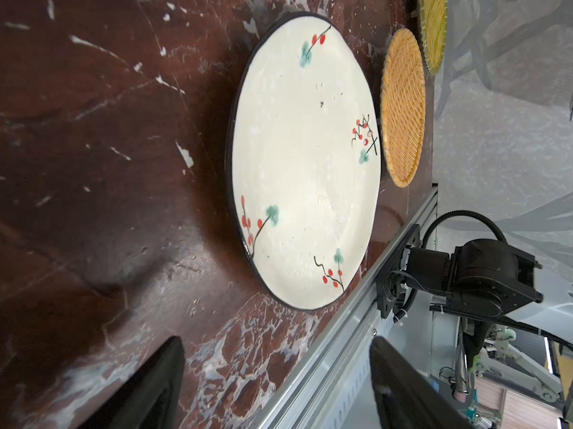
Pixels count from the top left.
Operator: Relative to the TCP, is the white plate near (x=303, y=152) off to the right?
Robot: Yes.
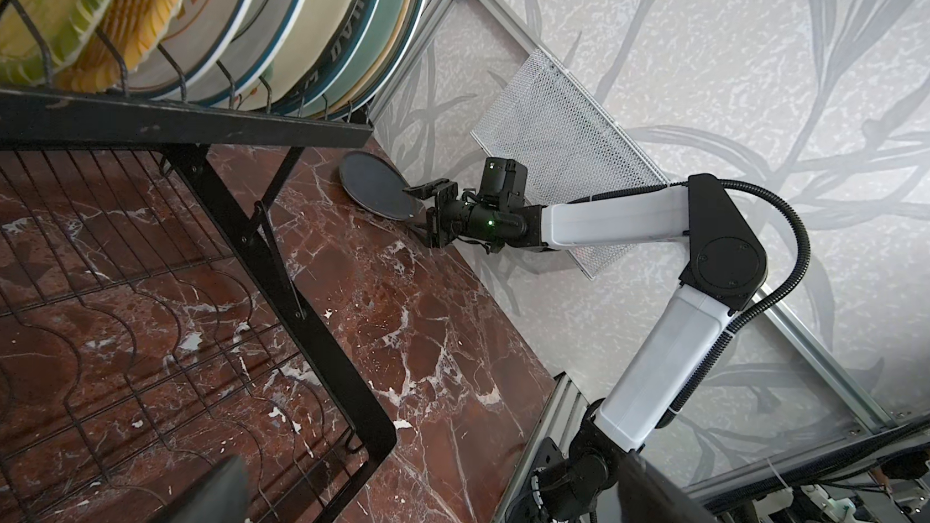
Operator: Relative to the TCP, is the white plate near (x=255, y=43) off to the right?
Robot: No.
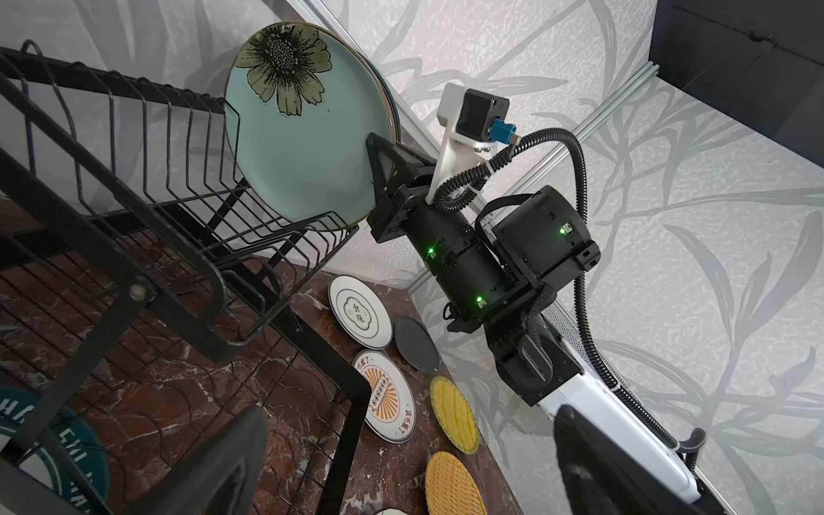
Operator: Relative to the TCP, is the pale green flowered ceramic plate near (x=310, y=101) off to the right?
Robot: No.
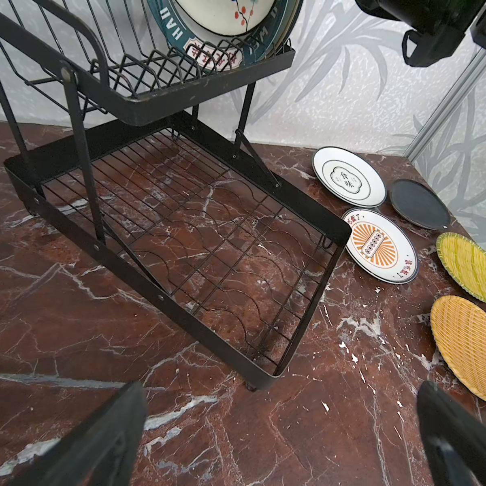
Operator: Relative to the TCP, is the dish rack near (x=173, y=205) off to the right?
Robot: No.
